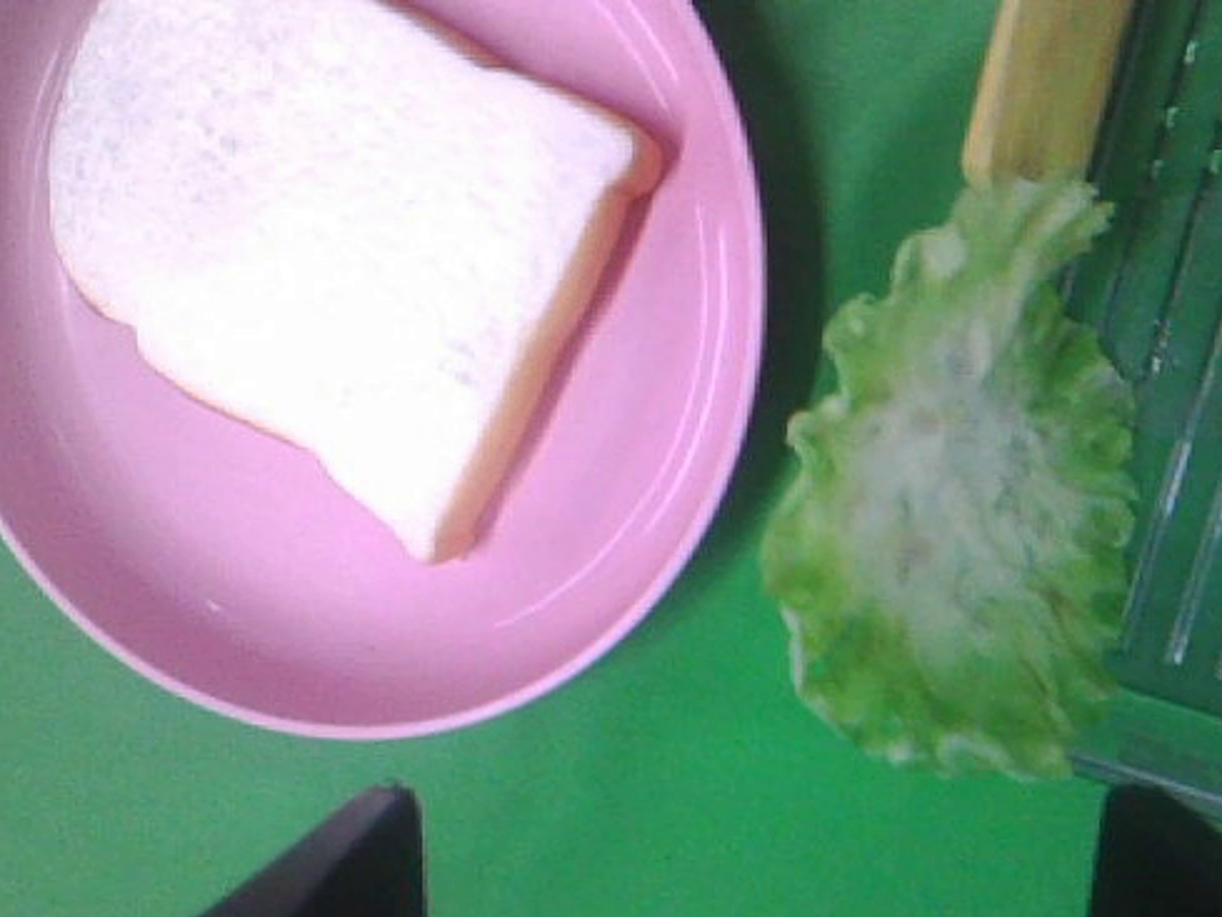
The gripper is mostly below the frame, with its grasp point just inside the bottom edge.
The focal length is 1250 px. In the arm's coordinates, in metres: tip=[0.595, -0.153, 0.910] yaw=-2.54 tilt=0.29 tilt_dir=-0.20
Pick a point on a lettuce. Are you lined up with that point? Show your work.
Lettuce: pixel (950, 523)
Where the gripper would land: (845, 677)
Error right in the picture ≈ 0.015 m
Error up in the picture ≈ 0.020 m
Picture right, in the arm's axes = (cos(yaw), sin(yaw)) = (cos(-2.54), sin(-2.54)) = (-0.824, -0.566)
Picture up, in the arm's axes = (-sin(yaw), cos(yaw)) = (0.566, -0.824)
Move = error right * picture right + error up * picture up = 0.015 * (-0.824, -0.566) + 0.020 * (0.566, -0.824) = (-0.001, -0.025) m
Goal = tip + move = (0.595, -0.153) + (-0.001, -0.025) = (0.594, -0.178) m
Length of the move = sqrt((-0.001)^2 + (-0.025)^2) = 0.025 m
Lined up (within 0.02 m)? 0.025 >= 0.02, so no
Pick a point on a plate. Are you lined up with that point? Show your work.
Plate: pixel (186, 535)
Where the gripper would land: (845, 677)
Error right in the picture ≈ -0.173 m
Error up in the picture ≈ 0.004 m
Picture right, in the arm's axes = (cos(yaw), sin(yaw)) = (cos(-2.54), sin(-2.54)) = (-0.824, -0.566)
Picture up, in the arm's axes = (-sin(yaw), cos(yaw)) = (0.566, -0.824)
Move = error right * picture right + error up * picture up = -0.173 * (-0.824, -0.566) + 0.004 * (0.566, -0.824) = (0.145, 0.095) m
Goal = tip + move = (0.595, -0.153) + (0.145, 0.095) = (0.740, -0.058) m
Length of the move = sqrt(0.145^2 + 0.095^2) = 0.173 m
Lined up (within 0.02 m)? 0.173 >= 0.02, so no
